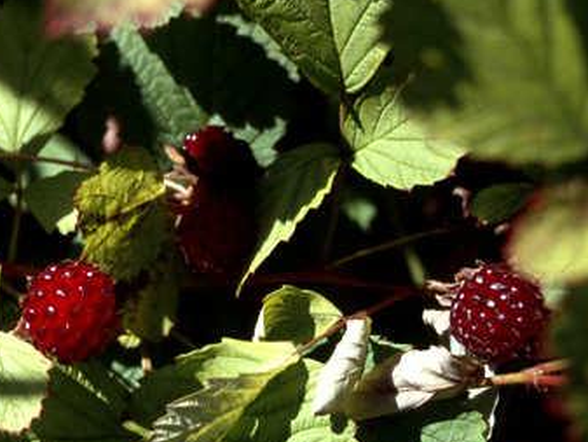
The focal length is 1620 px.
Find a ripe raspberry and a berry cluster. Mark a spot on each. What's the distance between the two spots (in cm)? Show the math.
Ripe raspberry: at (70, 311), depth ≈ 23.8 cm
Berry cluster: at (218, 201), depth ≈ 25.0 cm
Offset in the image plane ≈ 2.8 cm
Depth offset = 25.0 - 23.8 = 1.2 cm
Distance = √(offset in the image plane² + depth offset²) = √(2.8² + 1.2²) = 3.0 cm
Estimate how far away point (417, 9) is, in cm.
19.1
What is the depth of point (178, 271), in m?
0.26
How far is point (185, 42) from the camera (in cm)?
27.2
